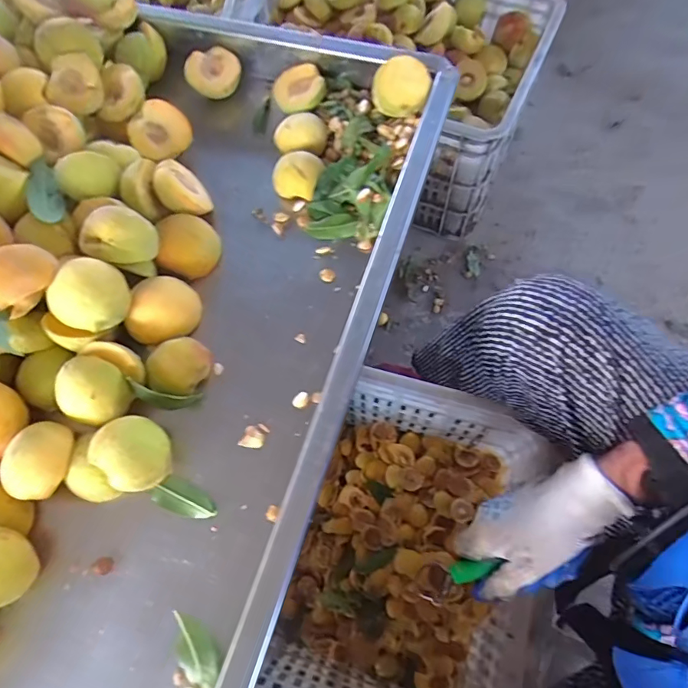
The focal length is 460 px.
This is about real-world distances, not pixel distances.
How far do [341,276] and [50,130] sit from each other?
32.2 centimetres

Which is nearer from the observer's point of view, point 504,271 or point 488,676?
point 488,676

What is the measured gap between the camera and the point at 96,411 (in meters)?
0.37

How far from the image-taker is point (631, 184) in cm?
105.9

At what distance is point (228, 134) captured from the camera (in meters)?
0.53

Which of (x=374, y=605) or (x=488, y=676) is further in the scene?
(x=374, y=605)

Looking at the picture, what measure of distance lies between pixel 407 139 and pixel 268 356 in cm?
26.4

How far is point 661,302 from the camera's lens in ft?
3.05

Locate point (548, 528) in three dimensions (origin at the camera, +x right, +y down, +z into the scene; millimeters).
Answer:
(158, 142, 355)

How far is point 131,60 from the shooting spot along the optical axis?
1.742 ft

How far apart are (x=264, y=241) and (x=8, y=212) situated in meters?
0.23

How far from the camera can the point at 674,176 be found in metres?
1.11

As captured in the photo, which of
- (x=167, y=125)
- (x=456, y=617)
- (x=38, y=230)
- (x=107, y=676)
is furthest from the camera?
(x=456, y=617)

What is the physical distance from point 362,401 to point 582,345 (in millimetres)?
318

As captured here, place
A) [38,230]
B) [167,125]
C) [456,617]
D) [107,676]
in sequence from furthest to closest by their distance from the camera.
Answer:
[456,617], [167,125], [38,230], [107,676]

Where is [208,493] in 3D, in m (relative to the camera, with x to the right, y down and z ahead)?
(-0.111, 0.122, 0.375)

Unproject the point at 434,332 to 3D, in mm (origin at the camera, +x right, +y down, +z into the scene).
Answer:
(174, -21, 881)

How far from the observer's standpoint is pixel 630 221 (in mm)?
1002

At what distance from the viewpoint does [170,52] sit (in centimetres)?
54.9

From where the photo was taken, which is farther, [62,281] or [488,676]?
[488,676]

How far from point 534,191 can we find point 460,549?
891 millimetres

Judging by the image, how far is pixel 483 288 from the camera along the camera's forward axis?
918 millimetres

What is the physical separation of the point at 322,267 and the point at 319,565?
458mm
